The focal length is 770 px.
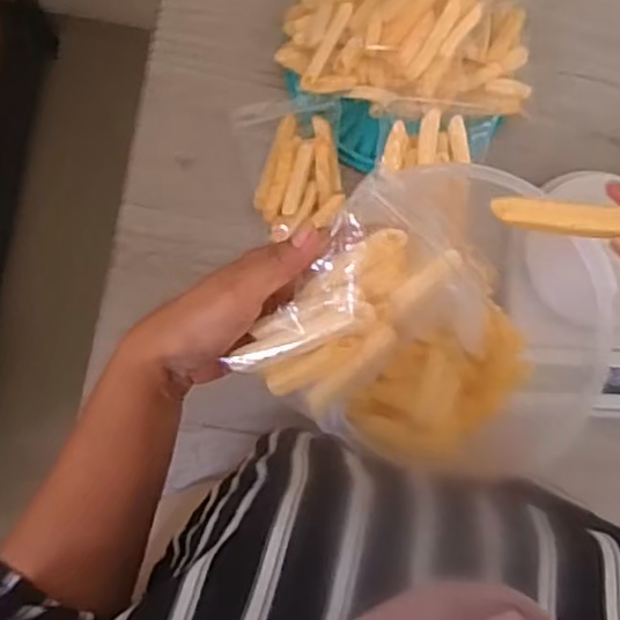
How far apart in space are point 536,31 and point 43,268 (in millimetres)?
973

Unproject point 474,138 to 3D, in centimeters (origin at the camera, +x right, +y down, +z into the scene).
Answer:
(13.9, -14.5, 65.7)

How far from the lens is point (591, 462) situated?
0.686 m

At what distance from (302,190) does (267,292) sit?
274mm

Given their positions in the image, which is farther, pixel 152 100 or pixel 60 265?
pixel 60 265

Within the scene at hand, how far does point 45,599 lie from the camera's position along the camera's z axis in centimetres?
41.5

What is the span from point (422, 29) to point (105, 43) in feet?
2.978

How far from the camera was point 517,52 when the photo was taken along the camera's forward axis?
68.9 cm

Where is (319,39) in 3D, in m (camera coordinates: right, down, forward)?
(0.008, -0.229, 0.656)

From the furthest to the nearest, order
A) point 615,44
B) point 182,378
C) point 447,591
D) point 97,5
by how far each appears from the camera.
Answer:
point 97,5 → point 615,44 → point 182,378 → point 447,591

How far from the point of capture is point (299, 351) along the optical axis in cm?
43.0

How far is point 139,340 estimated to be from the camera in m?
0.427

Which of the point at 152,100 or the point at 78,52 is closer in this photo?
the point at 152,100

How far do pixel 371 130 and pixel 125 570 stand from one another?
0.436 metres

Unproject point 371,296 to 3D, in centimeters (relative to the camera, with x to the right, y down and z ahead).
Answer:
(3.5, -0.7, 43.1)

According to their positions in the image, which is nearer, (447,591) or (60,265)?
(447,591)

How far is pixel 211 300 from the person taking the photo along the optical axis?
1.339ft

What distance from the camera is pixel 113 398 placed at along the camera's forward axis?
423 mm

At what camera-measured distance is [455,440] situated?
0.604 m

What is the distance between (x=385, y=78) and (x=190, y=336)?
35.9cm

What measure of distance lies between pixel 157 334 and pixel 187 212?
0.935ft

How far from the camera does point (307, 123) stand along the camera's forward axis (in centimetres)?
68.2

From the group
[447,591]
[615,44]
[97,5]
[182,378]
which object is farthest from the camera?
[97,5]
